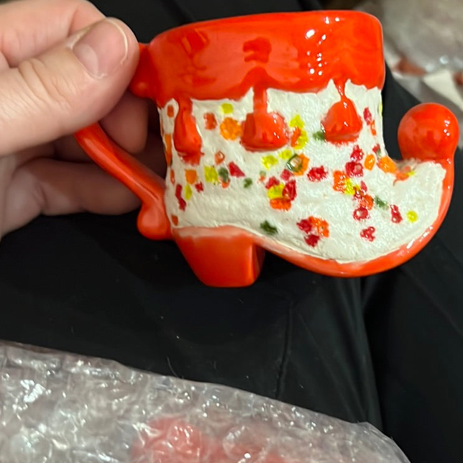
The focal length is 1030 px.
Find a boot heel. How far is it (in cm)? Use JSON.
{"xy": [221, 255], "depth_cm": 31.7}
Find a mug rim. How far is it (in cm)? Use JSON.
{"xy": [271, 17], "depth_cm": 28.6}
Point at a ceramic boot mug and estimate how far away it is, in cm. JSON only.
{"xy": [282, 148], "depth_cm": 29.7}
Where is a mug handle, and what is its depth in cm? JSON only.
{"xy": [131, 165], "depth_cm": 33.0}
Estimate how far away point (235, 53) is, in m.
0.289
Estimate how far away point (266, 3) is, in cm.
42.6
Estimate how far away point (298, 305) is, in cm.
35.9
